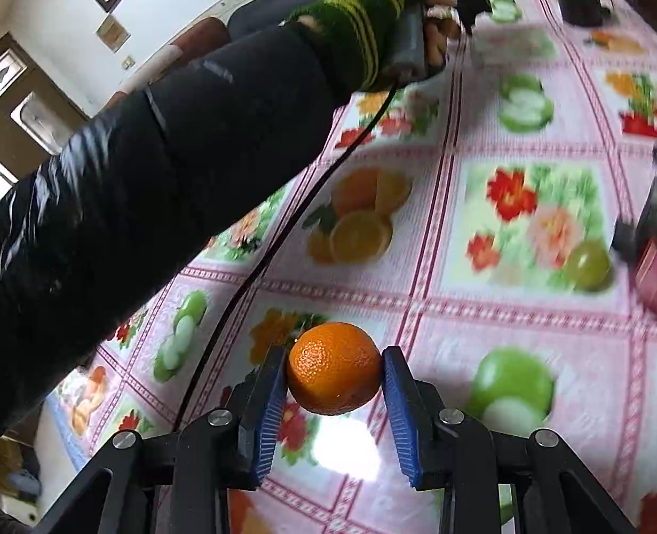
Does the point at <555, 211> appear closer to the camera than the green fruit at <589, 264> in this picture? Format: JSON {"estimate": false}
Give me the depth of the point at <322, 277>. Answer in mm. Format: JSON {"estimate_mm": 218}
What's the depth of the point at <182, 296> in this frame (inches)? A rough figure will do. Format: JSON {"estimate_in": 11}
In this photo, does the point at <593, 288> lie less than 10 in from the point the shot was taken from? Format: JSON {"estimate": true}
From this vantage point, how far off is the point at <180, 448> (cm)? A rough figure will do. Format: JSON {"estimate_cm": 6}
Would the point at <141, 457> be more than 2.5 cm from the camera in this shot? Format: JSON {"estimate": true}
